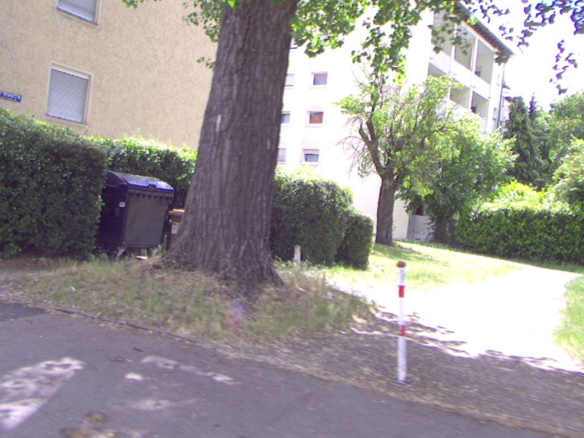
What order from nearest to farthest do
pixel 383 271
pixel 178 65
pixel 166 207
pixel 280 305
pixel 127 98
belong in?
1. pixel 280 305
2. pixel 166 207
3. pixel 383 271
4. pixel 127 98
5. pixel 178 65

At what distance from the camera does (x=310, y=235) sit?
42.6ft

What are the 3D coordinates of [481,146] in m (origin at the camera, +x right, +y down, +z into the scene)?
(10.21, -3.77, 33.34)

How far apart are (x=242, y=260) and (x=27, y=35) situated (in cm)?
1135

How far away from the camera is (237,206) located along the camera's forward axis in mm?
7062

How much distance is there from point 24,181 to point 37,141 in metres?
0.59

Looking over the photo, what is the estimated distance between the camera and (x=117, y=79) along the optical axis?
1778cm

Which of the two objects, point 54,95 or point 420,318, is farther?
point 54,95

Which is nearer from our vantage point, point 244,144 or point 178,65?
point 244,144

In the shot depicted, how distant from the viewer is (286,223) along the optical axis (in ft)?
42.8

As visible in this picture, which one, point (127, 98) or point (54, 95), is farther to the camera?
point (127, 98)

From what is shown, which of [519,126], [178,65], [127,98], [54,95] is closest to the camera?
[54,95]

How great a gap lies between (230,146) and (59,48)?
1109cm

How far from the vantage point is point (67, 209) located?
30.1 ft

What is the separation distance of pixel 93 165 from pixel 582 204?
83.1 feet

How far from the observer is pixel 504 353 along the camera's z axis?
6974 mm

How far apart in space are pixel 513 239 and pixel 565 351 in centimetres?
2400

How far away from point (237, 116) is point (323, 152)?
3479cm

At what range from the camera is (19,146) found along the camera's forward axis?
819cm

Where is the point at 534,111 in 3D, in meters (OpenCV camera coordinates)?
(19.72, -8.51, 50.57)

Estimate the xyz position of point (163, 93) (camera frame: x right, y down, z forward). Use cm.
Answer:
(-423, -394, 1947)

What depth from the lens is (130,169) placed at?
1235 centimetres

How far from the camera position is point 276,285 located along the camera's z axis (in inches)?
291
